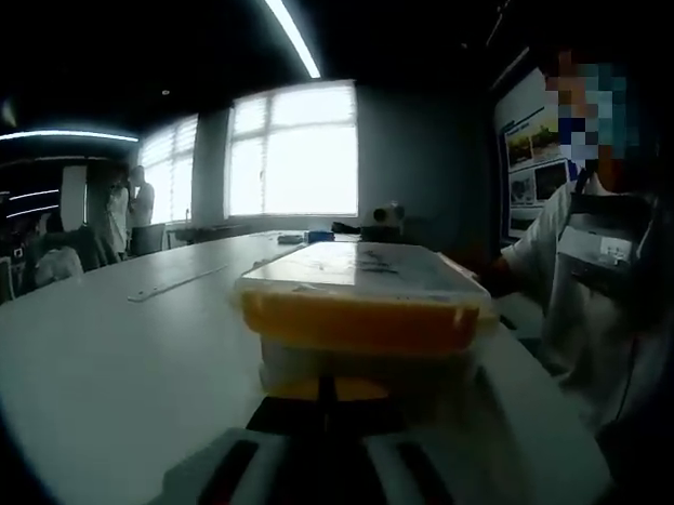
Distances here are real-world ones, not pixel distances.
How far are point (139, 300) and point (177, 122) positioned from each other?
4.363 meters

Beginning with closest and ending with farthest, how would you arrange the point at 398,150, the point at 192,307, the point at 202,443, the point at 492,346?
the point at 202,443 < the point at 492,346 < the point at 192,307 < the point at 398,150

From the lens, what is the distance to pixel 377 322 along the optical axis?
0.099m

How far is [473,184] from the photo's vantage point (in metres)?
2.153

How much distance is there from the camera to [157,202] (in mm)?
3166

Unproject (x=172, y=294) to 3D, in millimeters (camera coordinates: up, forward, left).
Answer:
(-73, 341, 305)

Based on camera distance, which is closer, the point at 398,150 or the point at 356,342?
the point at 356,342

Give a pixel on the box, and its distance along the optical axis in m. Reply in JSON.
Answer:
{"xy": [362, 314], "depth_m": 0.099}

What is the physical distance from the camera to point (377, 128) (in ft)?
7.689

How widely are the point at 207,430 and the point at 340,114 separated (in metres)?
2.971

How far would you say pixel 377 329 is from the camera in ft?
0.326

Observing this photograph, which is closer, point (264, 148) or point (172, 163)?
point (264, 148)

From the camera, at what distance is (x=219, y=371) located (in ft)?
0.538

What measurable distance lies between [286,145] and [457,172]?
80.99 inches

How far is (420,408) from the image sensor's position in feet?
0.425

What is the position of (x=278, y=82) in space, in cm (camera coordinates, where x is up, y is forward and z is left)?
(237.8, 246.9, 78.4)

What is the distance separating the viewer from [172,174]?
3.024 m

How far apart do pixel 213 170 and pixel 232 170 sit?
30.6 centimetres
